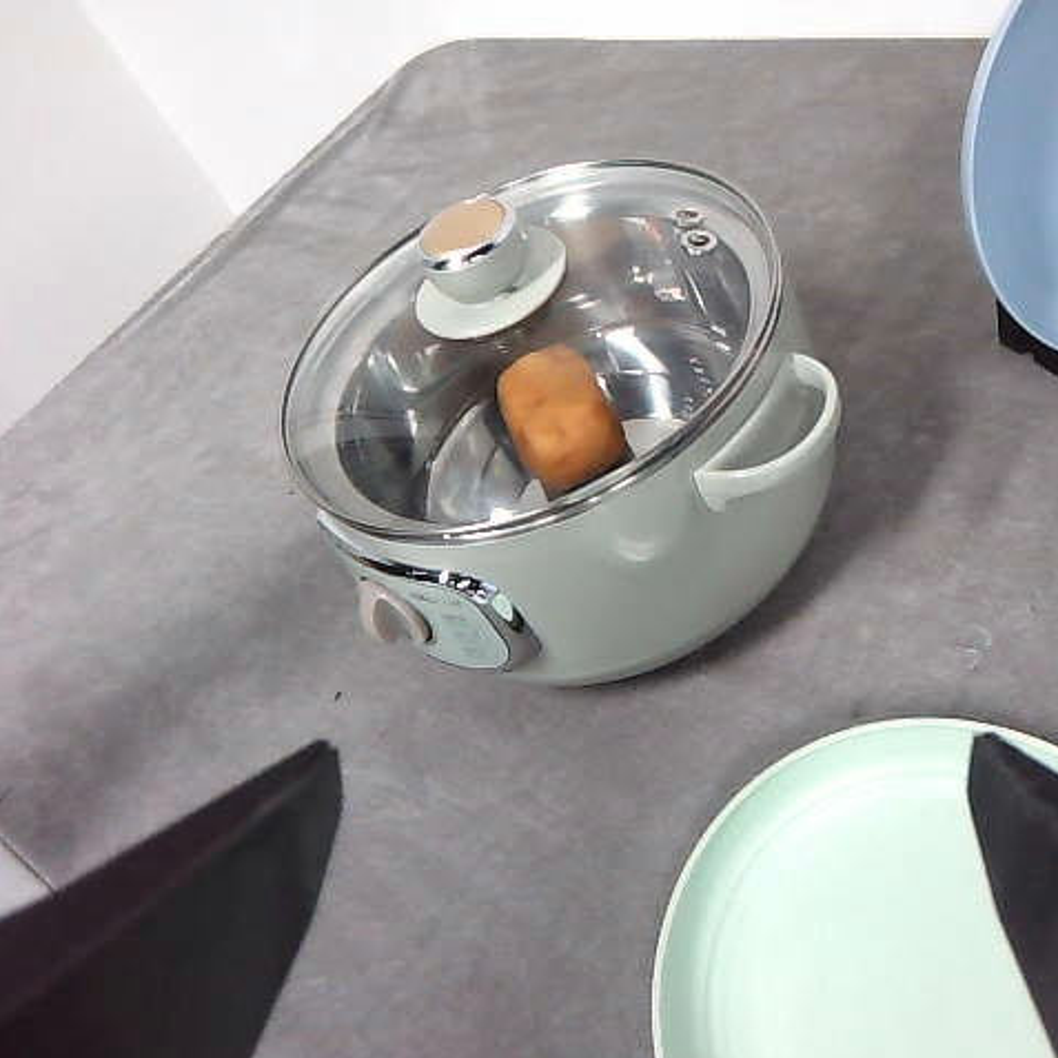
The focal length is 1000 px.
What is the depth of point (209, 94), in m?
1.34
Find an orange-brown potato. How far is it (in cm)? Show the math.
Pixel: (562, 415)
Endpoints: (513, 439), (604, 394)
Span in the image = √((604 − 513)² + (439 − 394)²) = 102 px
Real span ≈ 4.9 cm
Depth = focal length × real span / span in the image = 1000 × 4.9 / 102 = 48.0 cm
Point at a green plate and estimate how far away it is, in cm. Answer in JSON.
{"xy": [926, 921], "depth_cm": 37.3}
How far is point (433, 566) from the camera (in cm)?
40.8
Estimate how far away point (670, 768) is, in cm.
45.3
